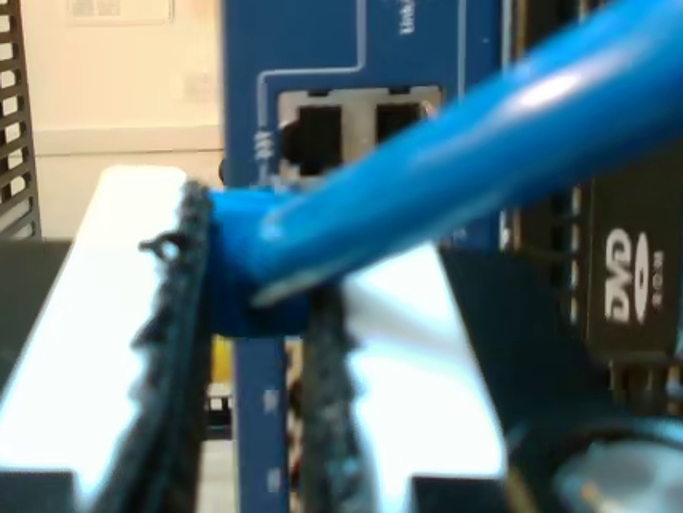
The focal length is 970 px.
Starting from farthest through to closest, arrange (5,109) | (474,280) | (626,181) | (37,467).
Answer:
(5,109)
(626,181)
(474,280)
(37,467)

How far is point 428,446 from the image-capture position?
67mm

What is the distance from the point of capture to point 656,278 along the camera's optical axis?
14.8cm

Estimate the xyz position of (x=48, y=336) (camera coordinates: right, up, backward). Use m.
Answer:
(-0.023, -0.006, -0.076)

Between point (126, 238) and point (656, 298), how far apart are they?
88mm

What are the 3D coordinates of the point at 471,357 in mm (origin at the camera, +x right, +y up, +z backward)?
(10, -8, -78)

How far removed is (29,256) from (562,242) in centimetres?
8.6

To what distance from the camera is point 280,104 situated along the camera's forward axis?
0.15m

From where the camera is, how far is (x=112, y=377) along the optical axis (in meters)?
0.07

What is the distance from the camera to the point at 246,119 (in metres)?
0.15

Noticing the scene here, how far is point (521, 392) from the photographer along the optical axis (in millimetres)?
74

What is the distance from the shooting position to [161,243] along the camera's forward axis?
3.55 inches

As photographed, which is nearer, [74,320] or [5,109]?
[74,320]

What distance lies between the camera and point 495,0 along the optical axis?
0.15 meters

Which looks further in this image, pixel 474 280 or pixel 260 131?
pixel 260 131

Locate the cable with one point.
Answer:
(514, 139)
